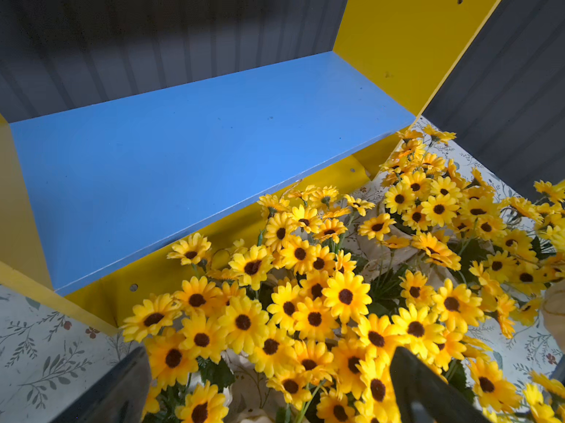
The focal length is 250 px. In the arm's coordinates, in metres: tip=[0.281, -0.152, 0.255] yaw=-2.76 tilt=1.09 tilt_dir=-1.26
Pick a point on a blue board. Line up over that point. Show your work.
Blue board: pixel (138, 168)
Going straight down, the gripper lands at: (240, 389)
Offset right in the image: about -0.125 m
Offset up in the image: about 0.175 m
Image right, in the arm's axes = (cos(yaw), sin(yaw)) = (cos(-2.76), sin(-2.76)) = (-0.928, -0.372)
Image up, in the arm's axes = (-sin(yaw), cos(yaw)) = (0.372, -0.928)
Move = offset right * image right + offset up * image up = -0.125 * (-0.928, -0.372) + 0.175 * (0.372, -0.928) = (0.181, -0.116) m
Goal = tip + move = (0.281, -0.152) + (0.181, -0.116) = (0.462, -0.268) m
Length of the move = sqrt(0.181^2 + (-0.116)^2) = 0.215 m
Lined up already (within 0.02 m)? 0.215 >= 0.02, so no
